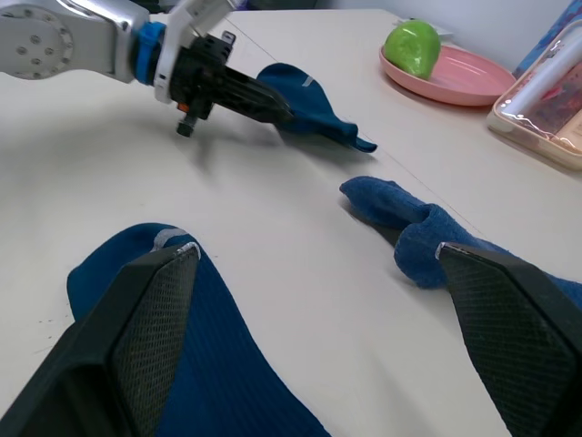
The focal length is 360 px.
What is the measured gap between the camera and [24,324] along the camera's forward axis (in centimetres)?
18.6

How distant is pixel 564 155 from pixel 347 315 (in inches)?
13.05

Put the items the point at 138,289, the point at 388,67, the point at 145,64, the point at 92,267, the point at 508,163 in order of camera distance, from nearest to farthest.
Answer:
the point at 138,289 → the point at 92,267 → the point at 145,64 → the point at 508,163 → the point at 388,67

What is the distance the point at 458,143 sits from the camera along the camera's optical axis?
1.301 feet

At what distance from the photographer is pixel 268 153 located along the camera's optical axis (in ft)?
1.072

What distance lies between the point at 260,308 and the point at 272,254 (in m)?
0.042

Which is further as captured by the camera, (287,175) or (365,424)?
(287,175)

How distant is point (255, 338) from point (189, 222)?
98mm

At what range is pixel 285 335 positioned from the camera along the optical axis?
20.0 cm

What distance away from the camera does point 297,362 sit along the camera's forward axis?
7.46 inches

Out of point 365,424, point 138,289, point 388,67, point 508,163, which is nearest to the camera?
point 138,289

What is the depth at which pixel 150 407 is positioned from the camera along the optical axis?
0.069 m

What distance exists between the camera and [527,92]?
0.402 m

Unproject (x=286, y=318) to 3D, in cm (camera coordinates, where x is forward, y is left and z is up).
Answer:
(20.8, 0.1, -5.8)

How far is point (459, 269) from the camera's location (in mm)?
92

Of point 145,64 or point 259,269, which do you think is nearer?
point 259,269

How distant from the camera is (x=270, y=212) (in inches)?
10.63

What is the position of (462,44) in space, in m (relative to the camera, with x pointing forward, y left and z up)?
(0.675, -0.334, 0.337)

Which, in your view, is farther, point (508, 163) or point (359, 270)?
point (508, 163)

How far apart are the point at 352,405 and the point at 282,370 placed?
0.128ft

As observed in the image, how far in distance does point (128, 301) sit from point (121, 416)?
0.76 inches

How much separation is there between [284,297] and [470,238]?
0.118 metres

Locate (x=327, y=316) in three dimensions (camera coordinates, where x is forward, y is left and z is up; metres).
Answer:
(0.213, -0.023, -0.058)
